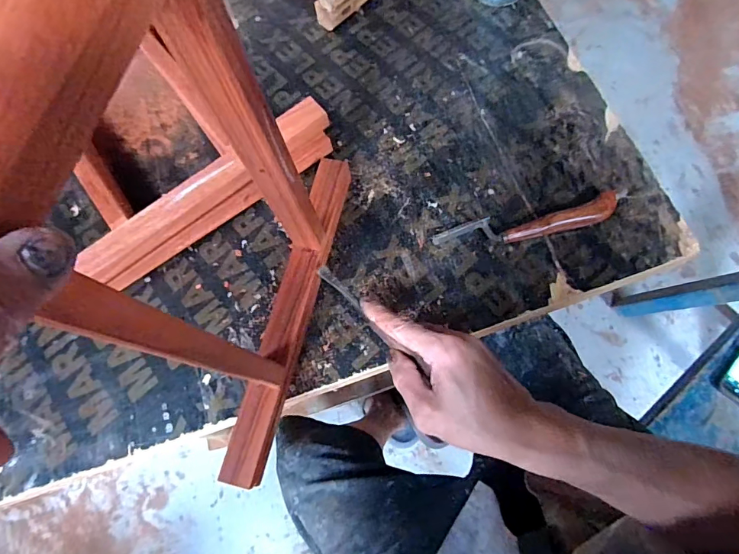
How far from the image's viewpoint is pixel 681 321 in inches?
41.47

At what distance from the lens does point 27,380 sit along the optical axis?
0.447 metres

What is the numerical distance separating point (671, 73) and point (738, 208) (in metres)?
0.449

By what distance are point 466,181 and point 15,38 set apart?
409 mm

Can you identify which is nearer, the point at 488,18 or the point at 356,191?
the point at 356,191

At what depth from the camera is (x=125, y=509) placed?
1.041 metres

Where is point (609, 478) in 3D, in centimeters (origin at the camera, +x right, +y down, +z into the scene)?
(16.5, 13.9, 29.1)

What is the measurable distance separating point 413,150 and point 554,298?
0.224 meters

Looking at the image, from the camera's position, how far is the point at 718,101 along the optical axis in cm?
120.6

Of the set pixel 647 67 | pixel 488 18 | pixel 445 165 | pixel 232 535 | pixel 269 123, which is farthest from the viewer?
pixel 647 67

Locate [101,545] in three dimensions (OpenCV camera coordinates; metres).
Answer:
(-0.627, 0.630, 1.028)

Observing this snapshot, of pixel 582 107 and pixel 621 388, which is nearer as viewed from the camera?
pixel 582 107

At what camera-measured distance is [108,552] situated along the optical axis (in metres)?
1.021

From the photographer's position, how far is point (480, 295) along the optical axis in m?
0.431

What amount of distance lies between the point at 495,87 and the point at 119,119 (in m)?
0.462

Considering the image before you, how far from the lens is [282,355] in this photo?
40.0 centimetres

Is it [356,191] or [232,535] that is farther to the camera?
[232,535]

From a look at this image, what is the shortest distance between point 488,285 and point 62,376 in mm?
443

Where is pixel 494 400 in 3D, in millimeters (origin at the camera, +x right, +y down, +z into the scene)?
(91, 89, 310)

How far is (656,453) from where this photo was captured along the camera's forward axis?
0.970ft

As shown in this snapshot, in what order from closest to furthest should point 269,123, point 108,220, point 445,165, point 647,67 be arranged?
point 269,123, point 108,220, point 445,165, point 647,67

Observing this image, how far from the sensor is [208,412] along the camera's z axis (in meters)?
0.418

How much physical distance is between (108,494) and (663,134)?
1.754 m
